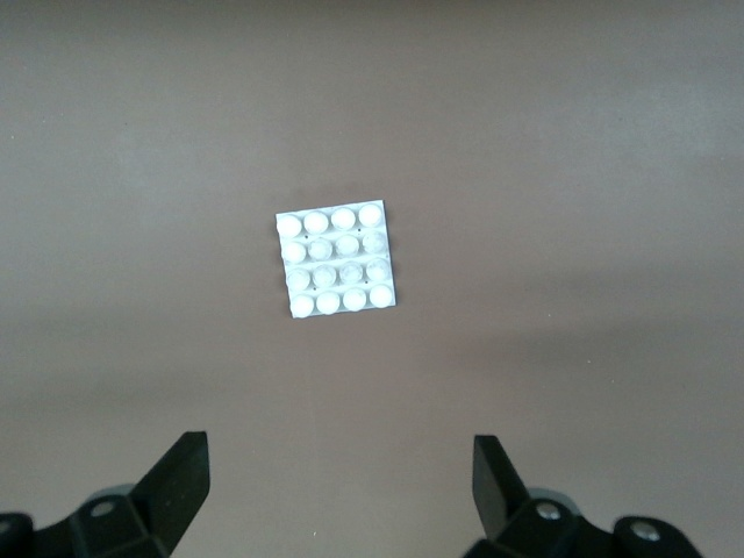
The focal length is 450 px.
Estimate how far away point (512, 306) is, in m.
0.55
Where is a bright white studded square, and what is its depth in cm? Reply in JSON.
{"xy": [334, 247], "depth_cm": 53.2}
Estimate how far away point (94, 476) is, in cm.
59.5
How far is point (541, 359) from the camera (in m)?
0.56
